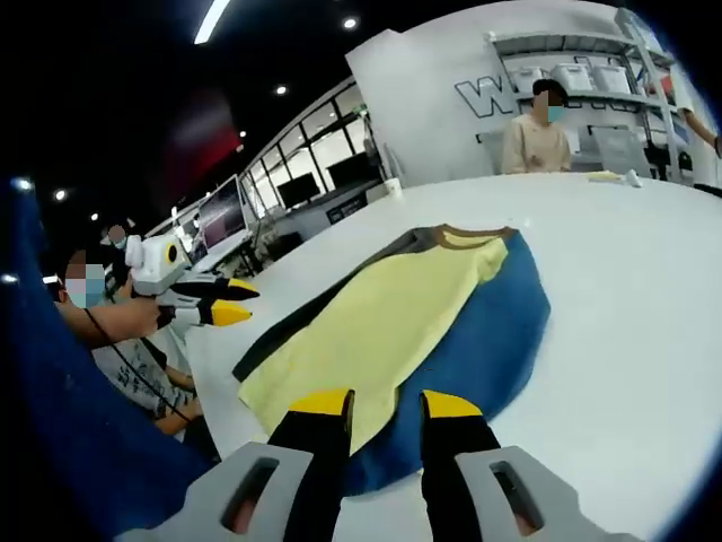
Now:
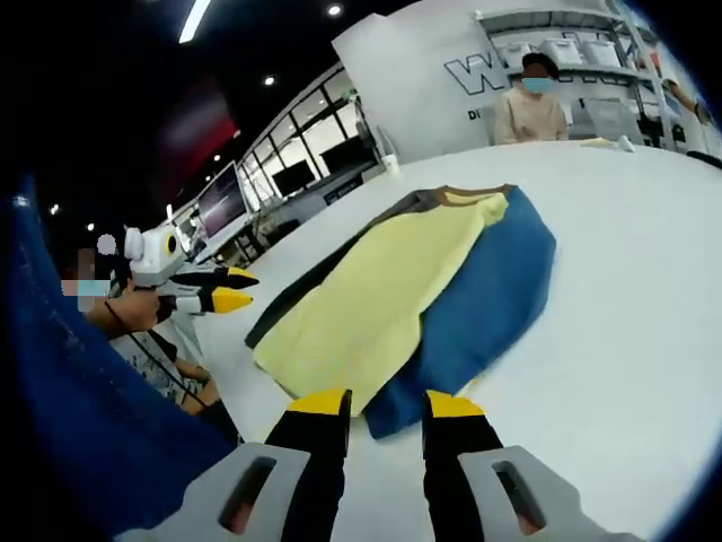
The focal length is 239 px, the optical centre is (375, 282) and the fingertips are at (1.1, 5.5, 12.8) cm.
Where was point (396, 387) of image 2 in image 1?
[367, 458]
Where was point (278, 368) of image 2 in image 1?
[262, 407]
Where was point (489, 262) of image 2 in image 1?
[481, 326]
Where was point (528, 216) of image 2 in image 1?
[527, 270]
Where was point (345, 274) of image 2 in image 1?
[333, 318]
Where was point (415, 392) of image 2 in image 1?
[385, 460]
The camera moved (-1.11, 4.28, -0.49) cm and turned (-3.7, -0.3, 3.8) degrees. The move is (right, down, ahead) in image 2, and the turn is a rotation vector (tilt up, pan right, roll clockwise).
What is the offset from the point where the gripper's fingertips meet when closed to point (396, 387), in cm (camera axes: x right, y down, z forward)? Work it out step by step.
Match in image 1: (367, 458)
Lens distortion: too large to triangulate
Depth ≈ 15.7 cm
Right of the camera ≈ 1.4 cm
Down from the camera ≈ 7.4 cm
Offset = (right, down, depth) − fingertips = (1.4, 7.4, 15.7) − (1.1, 5.5, 12.8) = (0.3, 1.9, 2.9) cm
Between the fingers? no
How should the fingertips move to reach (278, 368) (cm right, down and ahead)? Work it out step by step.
Match in image 1: (262, 407)
Lens distortion: too large to triangulate
Depth ≈ 23.3 cm
Right of the camera ≈ -10.6 cm
Down from the camera ≈ 9.4 cm
Offset = (right, down, depth) − fingertips = (-10.6, 9.4, 23.3) − (1.1, 5.5, 12.8) = (-11.7, 3.9, 10.5) cm
Between the fingers? no
